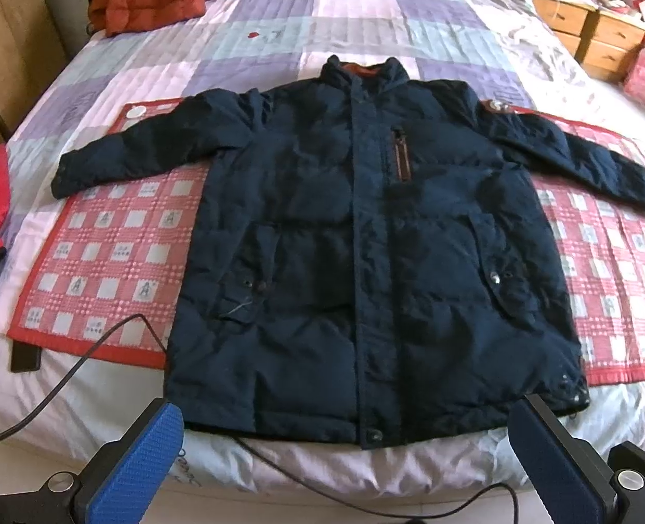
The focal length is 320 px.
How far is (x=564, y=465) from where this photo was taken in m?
0.05

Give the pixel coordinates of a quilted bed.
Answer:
[347,9]

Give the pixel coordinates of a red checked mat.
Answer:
(108, 253)

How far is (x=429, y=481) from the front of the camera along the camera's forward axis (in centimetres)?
34.4

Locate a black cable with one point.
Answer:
[71, 372]

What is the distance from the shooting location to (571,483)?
1.89 inches

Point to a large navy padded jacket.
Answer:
(368, 243)

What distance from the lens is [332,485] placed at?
1.136 ft
